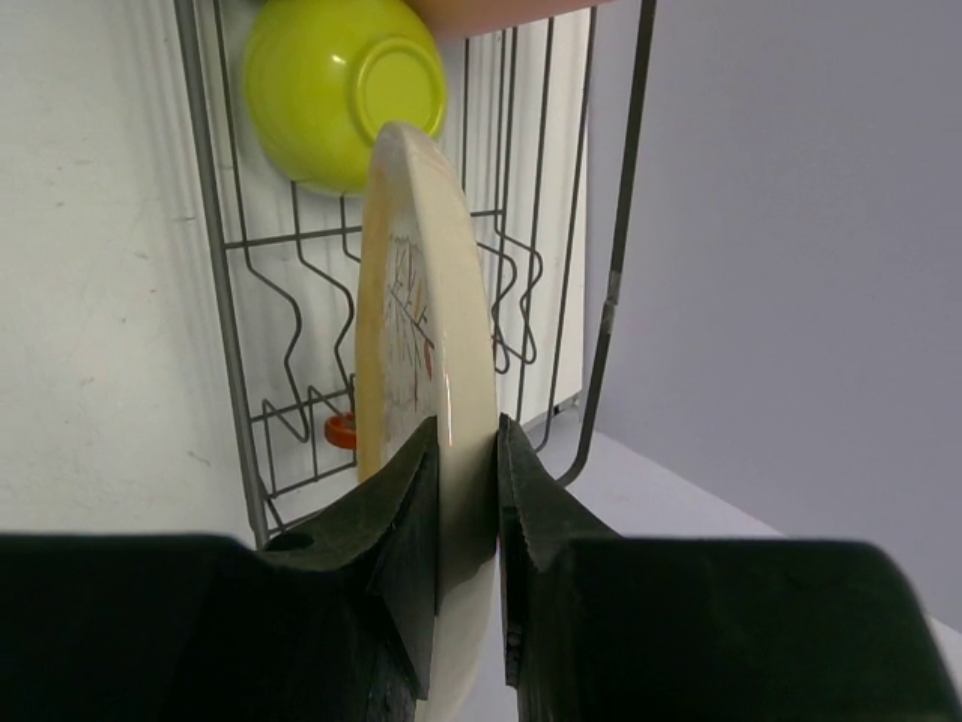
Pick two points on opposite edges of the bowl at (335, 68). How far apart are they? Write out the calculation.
Actual span ≈ 9.9 cm
Edges: (245, 97), (445, 97)
Apparent span = 445 - 245 = 200 px
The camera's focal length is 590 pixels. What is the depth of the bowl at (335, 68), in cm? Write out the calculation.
Distance from the camera = focal length · actual span / apparent span = 590 · 9.9 / 200 = 29.2 cm
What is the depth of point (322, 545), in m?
0.072
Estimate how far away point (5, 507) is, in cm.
31.1
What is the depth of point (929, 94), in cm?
31.7
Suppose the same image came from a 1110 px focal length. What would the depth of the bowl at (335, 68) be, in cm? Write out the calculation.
Distance from the camera = focal length · actual span / apparent span = 1110 · 9.9 / 200 = 54.9 cm
